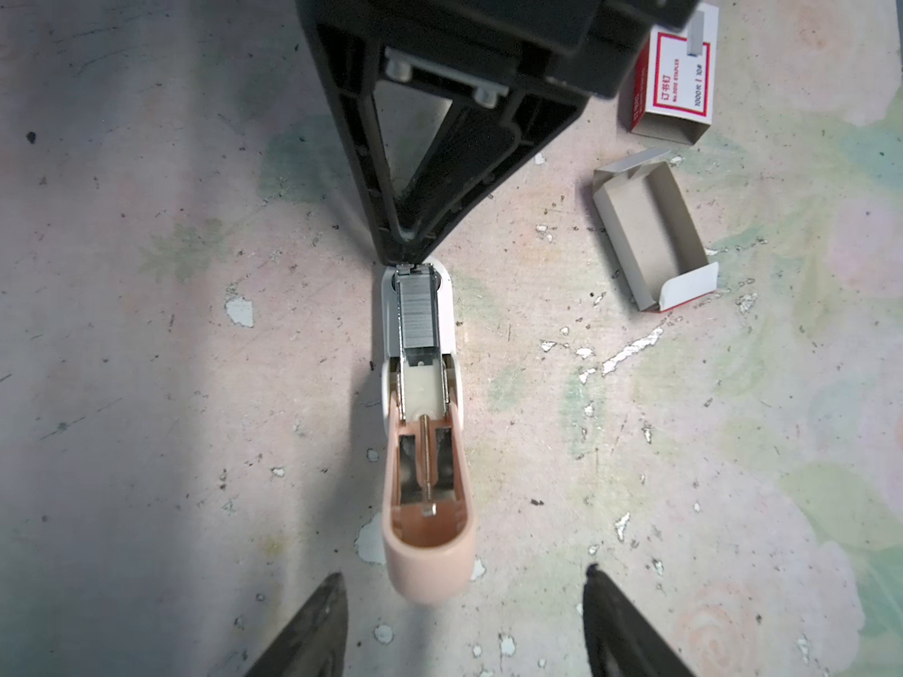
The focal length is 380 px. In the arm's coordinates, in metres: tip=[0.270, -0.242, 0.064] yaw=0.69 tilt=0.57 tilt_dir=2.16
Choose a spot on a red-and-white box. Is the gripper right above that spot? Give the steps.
Red-and-white box: at (675, 66)
Spot straight below the gripper: (459, 589)
Gap right in the image ≈ 0.095 m
Gap up in the image ≈ 0.176 m
Image right, in the arm's axes = (cos(yaw), sin(yaw)) = (cos(0.69), sin(0.69)) = (0.771, 0.637)
Image up, in the arm's axes = (-sin(yaw), cos(yaw)) = (-0.637, 0.771)
Move = gap right × image right + gap up × image up = 0.095 × (0.771, 0.637) + 0.176 × (-0.637, 0.771) = (-0.039, 0.196) m
New position = tip + move = (0.270, -0.242) + (-0.039, 0.196) = (0.231, -0.046) m
Distance to move = √((-0.039)² + 0.196²) = 0.200 m
Lined up (within 0.02 m)? 0.200 ≥ 0.02, so no
